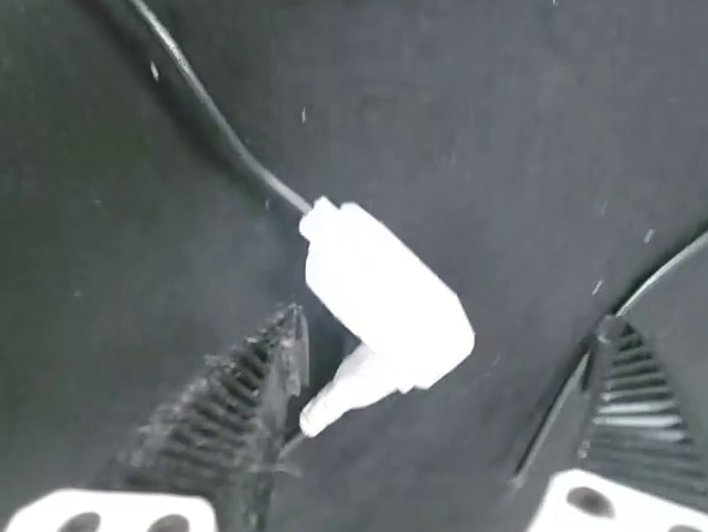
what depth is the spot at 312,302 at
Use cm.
around 17.2 centimeters

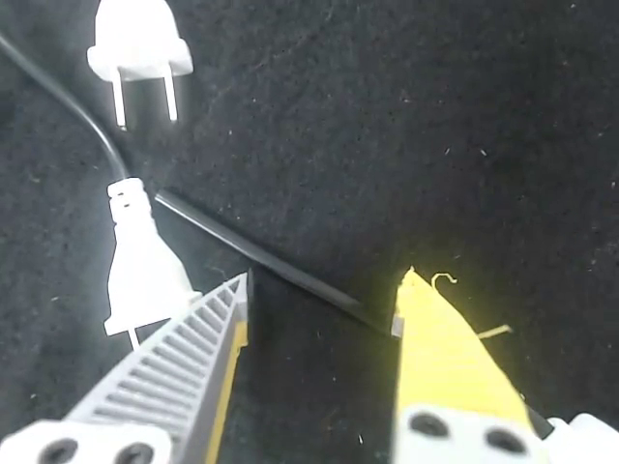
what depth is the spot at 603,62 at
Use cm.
around 13.0 centimeters

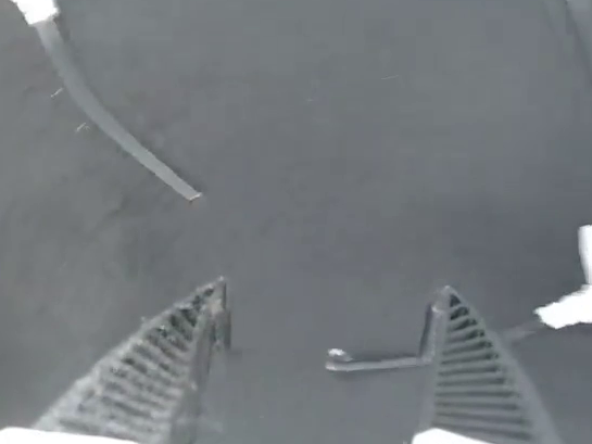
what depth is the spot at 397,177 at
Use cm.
around 28.3 centimeters

